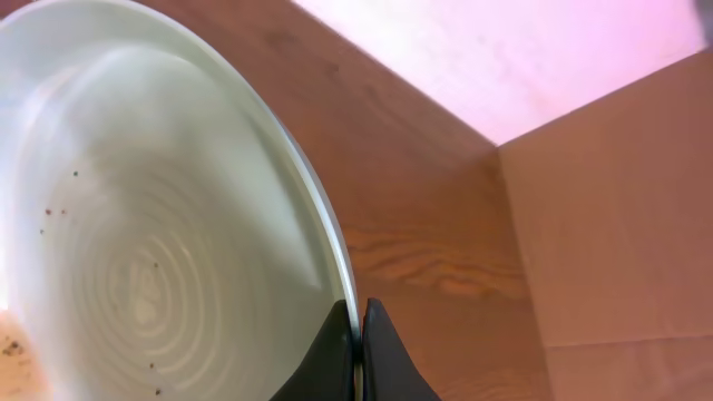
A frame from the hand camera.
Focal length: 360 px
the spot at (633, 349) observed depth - 56 centimeters.
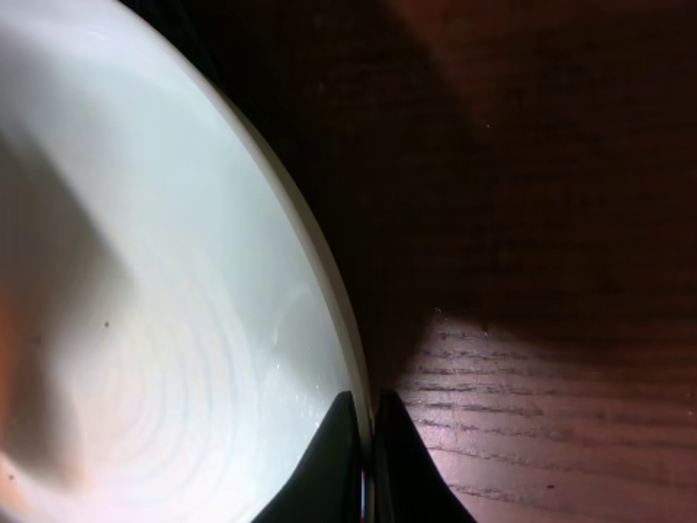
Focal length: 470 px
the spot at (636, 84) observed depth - 8 centimeters.
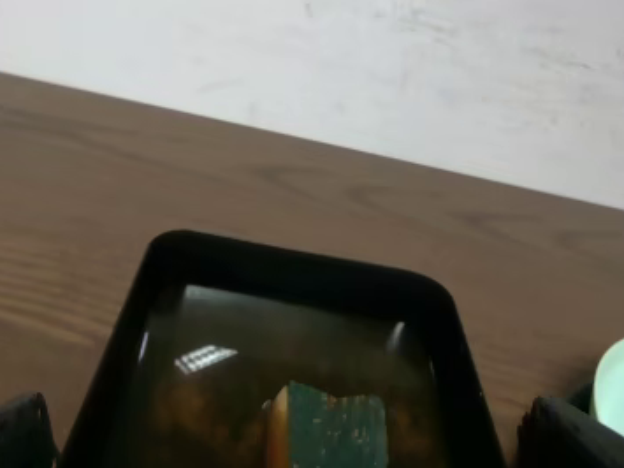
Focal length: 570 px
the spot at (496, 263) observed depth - 48 centimeters.
